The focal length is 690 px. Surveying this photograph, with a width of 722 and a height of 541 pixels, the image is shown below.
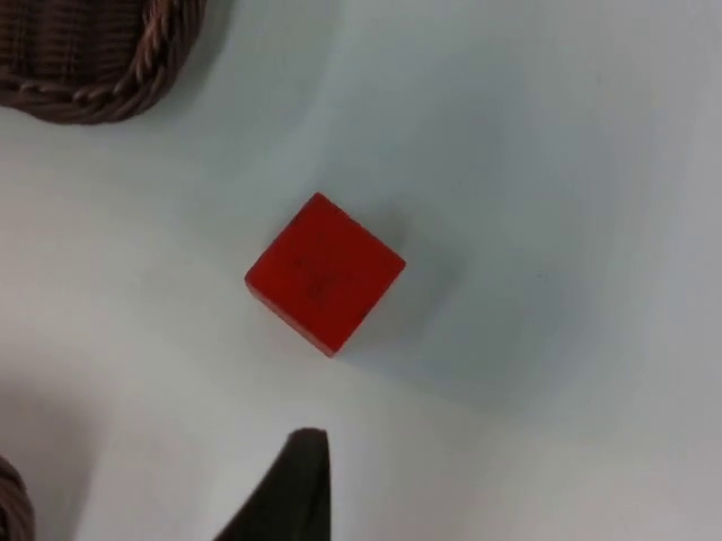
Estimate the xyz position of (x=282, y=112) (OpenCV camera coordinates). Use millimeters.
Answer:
(-39, -90, 348)

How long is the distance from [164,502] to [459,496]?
13.3cm

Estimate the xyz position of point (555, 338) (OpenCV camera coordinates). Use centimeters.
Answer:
(9.6, 2.4, 33.8)

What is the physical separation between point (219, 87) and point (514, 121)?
15.2 centimetres

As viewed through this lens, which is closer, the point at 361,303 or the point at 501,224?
the point at 361,303

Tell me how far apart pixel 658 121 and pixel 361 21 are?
0.165 m

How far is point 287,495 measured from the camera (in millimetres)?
88

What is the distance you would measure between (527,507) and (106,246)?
0.232 m

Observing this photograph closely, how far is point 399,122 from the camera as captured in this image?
1.158ft

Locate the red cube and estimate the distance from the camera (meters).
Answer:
(324, 272), 0.285 meters

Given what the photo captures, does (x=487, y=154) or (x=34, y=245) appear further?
(x=487, y=154)

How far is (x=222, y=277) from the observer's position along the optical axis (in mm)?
329

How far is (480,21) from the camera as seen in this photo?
0.368 meters

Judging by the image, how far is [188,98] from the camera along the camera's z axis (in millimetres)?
345

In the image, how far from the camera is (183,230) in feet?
1.087

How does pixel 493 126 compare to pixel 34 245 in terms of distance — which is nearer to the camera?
pixel 34 245

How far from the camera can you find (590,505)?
0.324m

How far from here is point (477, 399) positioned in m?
0.329
